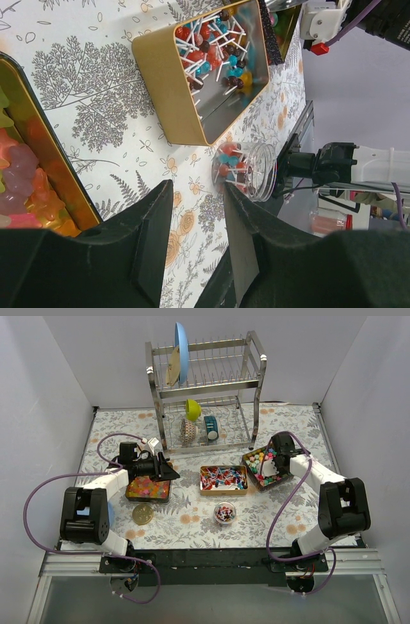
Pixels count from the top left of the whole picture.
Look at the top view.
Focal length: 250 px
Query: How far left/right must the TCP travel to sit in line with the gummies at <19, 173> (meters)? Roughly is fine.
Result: 0.11 left
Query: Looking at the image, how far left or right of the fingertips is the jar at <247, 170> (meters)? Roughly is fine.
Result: 0.06 right
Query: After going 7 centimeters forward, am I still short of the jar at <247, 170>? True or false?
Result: True
